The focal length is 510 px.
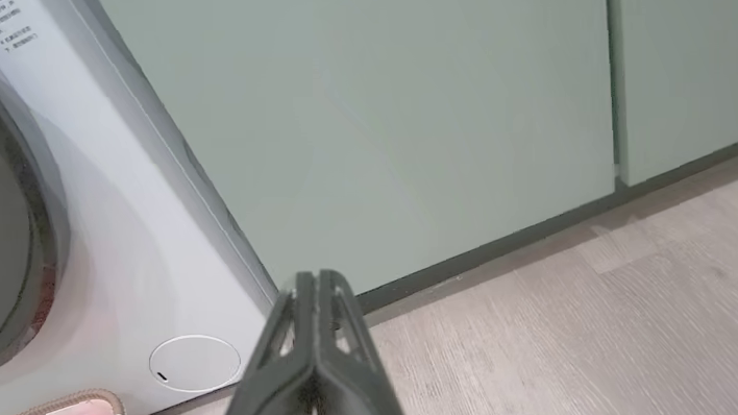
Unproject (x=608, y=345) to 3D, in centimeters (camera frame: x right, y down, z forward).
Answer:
(27.2, 15.9, 59.9)

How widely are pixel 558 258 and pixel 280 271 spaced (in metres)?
0.38

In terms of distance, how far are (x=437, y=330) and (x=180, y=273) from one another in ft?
1.13

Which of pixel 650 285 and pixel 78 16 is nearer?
pixel 78 16

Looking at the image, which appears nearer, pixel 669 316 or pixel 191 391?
pixel 669 316

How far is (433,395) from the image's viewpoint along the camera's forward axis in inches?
24.13

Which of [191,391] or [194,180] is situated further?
[191,391]

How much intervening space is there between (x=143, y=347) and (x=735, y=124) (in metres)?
0.77

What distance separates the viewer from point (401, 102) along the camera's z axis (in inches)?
20.75

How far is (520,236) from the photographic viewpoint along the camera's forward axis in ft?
2.21

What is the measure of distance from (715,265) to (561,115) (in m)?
0.27

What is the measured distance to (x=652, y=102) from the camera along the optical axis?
0.60m

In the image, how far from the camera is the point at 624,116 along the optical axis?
0.61m

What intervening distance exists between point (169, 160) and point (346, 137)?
0.18 m

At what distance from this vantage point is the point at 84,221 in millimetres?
494

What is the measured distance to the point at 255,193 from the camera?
540mm

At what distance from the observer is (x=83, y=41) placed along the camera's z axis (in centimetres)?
41.7

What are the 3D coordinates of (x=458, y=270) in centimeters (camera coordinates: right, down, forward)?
(11.8, 8.5, 69.1)

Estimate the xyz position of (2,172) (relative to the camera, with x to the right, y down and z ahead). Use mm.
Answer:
(-317, -31, 412)

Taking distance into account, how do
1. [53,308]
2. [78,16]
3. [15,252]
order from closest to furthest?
1. [78,16]
2. [15,252]
3. [53,308]

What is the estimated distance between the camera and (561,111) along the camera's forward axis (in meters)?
0.58

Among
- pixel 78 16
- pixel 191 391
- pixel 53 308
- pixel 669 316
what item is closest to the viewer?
pixel 78 16

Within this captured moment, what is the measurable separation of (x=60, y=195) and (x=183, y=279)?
0.522ft
